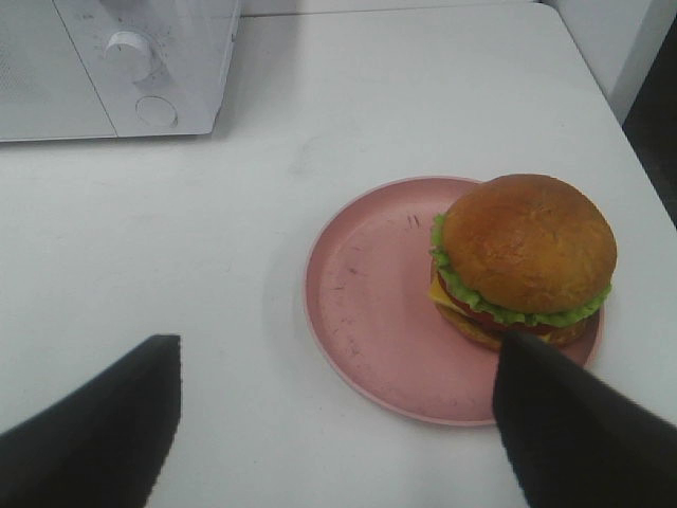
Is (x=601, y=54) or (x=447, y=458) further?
(x=601, y=54)

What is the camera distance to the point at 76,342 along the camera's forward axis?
0.398 m

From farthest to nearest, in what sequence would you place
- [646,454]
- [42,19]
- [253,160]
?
1. [253,160]
2. [42,19]
3. [646,454]

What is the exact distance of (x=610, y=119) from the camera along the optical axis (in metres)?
0.524

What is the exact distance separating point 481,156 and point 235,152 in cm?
23.7

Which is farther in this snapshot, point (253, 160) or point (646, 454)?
point (253, 160)

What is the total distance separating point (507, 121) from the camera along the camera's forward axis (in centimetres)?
52.9

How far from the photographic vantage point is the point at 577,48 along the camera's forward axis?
60.0 cm

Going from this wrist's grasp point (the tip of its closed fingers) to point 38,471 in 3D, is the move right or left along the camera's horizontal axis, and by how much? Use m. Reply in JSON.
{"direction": "left", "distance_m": 0.038}

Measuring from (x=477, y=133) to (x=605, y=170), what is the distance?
0.119m

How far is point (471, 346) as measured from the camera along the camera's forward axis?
1.221 ft

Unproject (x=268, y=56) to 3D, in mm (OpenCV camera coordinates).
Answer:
(-82, -206, 618)

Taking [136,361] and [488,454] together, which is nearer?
[136,361]

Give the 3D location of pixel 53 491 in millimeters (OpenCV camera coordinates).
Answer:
(-36, 33, 68)

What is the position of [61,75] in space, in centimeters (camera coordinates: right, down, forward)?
(-24.0, -13.7, 46.3)

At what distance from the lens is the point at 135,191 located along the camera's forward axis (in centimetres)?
49.3

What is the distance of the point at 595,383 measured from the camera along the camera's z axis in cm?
9.4

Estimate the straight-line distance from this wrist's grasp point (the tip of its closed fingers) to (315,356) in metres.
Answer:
0.267

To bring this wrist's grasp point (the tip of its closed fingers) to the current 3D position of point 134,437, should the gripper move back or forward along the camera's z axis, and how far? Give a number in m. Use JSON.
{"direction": "back", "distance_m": 0.026}

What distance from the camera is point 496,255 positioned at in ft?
1.061

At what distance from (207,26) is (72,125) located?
15.9cm

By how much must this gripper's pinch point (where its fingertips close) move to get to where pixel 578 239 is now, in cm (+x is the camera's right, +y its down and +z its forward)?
(14.2, -2.8, 19.6)

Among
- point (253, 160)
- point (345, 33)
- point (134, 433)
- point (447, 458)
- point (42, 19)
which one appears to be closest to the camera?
point (134, 433)

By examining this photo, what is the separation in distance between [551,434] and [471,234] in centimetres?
24.9

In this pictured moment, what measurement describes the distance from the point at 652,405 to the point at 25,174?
55.9cm

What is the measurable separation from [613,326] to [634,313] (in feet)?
0.070

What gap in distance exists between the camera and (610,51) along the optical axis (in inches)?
21.65
